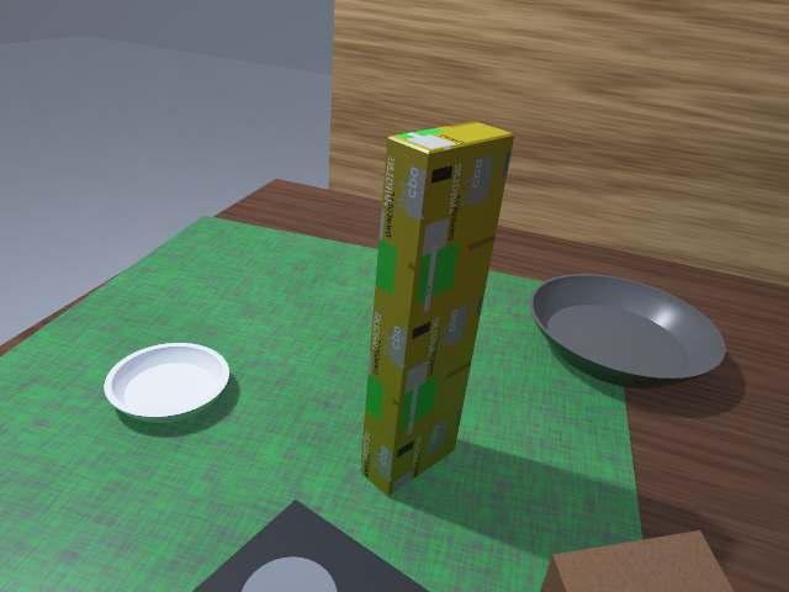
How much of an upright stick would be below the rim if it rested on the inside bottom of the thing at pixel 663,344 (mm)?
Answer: 18 mm
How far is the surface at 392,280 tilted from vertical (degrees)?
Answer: 0 deg
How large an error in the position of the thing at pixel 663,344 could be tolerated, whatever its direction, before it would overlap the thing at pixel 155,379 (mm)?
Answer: 198 mm
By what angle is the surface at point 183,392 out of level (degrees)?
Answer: 0 deg
